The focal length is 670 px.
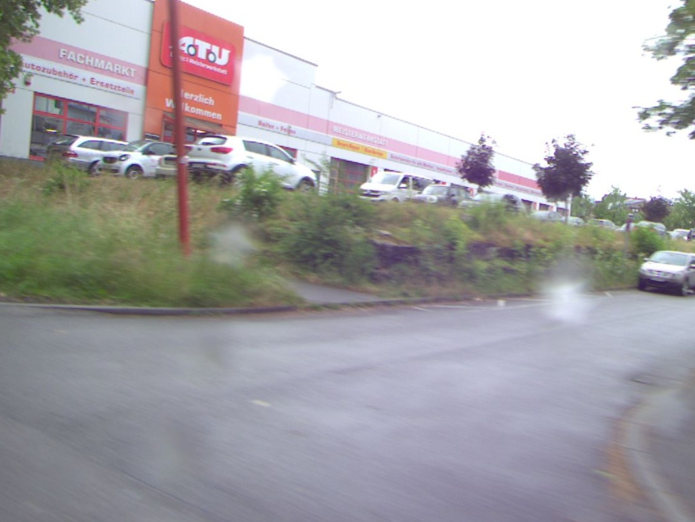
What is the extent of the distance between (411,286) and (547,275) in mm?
7097

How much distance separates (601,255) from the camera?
934 inches

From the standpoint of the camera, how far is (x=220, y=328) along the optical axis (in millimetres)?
8450

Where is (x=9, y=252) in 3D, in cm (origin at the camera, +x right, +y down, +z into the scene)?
(-464, -13, 1010)

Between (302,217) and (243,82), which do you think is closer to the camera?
(302,217)

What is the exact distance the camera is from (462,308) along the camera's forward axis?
43.1 feet

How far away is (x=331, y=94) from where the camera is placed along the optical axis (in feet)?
134

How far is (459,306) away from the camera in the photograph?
13391 mm

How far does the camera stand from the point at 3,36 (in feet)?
71.1

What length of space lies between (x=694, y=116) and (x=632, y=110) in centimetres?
128

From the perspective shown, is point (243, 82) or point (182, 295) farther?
point (243, 82)

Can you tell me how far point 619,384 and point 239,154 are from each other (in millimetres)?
14457

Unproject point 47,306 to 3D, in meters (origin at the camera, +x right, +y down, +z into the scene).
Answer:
(-3.43, 0.50, 8.37)

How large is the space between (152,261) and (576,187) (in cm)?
2342

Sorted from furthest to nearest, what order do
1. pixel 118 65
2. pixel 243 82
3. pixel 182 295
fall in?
pixel 243 82 > pixel 118 65 > pixel 182 295

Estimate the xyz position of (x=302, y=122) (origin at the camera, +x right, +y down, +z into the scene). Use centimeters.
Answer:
(-251, -767, 3905)

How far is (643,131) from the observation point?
41.1 ft

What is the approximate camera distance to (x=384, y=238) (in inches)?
575

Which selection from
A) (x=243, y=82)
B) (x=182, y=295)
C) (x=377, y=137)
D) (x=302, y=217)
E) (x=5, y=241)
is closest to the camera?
(x=182, y=295)

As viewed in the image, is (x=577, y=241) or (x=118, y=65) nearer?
(x=577, y=241)

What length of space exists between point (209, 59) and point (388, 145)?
15562 mm

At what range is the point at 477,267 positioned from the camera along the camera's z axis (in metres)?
15.7

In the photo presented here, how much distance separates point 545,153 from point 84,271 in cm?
2460
